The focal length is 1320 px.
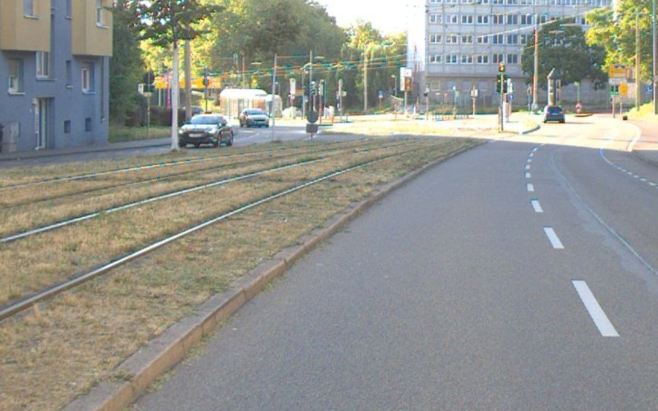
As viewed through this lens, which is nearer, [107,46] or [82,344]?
[82,344]

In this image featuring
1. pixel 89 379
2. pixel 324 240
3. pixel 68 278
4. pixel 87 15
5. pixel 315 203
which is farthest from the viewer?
pixel 87 15

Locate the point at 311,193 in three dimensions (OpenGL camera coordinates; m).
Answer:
(-0.28, 0.20, -22.28)

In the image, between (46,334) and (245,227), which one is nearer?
(46,334)

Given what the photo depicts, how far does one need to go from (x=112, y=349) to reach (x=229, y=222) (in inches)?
319

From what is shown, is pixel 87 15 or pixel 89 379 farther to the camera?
pixel 87 15

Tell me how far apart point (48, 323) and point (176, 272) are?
272 centimetres

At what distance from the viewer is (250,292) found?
10.7m

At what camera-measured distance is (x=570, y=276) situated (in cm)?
1231

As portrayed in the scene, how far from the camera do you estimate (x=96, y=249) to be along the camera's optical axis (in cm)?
1268

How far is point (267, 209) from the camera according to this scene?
1807cm

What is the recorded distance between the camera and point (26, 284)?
10265mm

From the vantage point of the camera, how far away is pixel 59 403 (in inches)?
254

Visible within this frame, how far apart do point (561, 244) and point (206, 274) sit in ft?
18.9

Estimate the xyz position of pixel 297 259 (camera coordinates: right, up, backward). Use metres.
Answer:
(-0.31, -0.51, -13.27)

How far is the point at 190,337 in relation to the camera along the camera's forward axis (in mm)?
8429

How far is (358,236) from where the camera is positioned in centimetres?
1622

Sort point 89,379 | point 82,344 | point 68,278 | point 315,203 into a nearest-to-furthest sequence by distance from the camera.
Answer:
point 89,379, point 82,344, point 68,278, point 315,203

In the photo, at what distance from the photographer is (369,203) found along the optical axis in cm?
2124

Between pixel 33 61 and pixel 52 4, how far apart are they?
314 cm

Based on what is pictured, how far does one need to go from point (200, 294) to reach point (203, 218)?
20.4ft

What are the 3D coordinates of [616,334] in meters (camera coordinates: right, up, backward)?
(2.00, -0.86, -9.12)

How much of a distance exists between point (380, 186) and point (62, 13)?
3286cm
